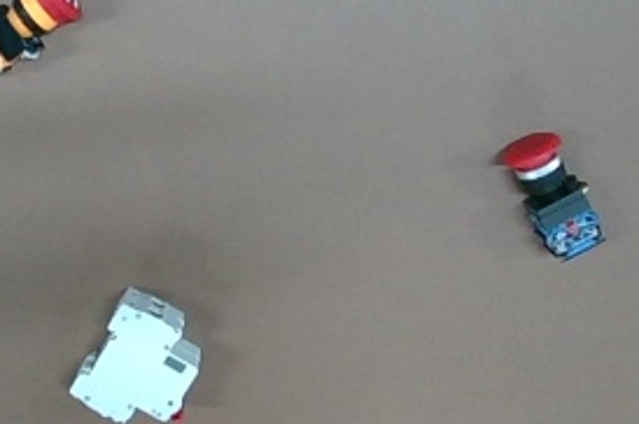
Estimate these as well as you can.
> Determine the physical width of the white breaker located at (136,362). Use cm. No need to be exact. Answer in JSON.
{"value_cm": 6}
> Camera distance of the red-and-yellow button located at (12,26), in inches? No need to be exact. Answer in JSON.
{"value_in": 22}
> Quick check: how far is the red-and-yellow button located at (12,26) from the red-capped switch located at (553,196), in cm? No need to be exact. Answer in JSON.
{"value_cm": 36}
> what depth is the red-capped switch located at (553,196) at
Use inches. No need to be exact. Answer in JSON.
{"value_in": 23}
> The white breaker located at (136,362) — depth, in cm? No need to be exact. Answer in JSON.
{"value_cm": 59}
